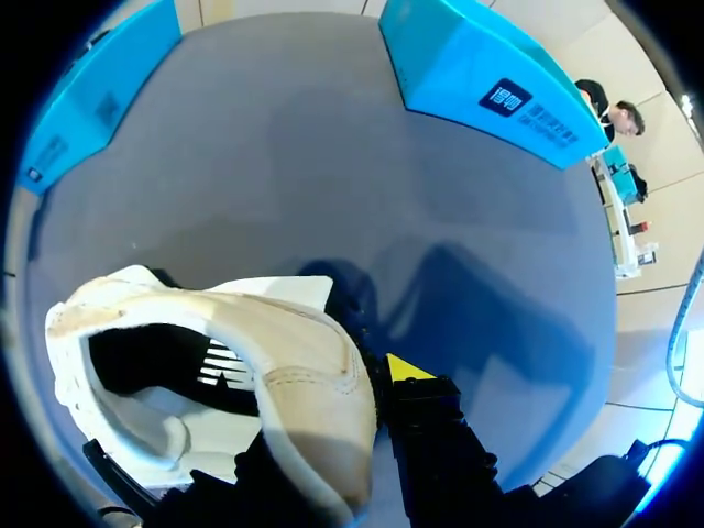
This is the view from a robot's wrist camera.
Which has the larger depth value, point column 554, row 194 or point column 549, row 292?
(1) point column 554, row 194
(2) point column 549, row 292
(1) point column 554, row 194
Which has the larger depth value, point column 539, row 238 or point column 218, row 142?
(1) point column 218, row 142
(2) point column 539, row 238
(2) point column 539, row 238
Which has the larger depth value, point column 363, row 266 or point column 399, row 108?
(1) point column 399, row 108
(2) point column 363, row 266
(1) point column 399, row 108
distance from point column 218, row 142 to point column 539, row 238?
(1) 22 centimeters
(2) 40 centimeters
(2) 40 centimeters
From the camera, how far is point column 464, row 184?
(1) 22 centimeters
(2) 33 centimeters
(1) 22 centimeters
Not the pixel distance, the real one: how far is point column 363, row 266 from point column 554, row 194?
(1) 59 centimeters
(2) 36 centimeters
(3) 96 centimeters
(2) 36 centimeters
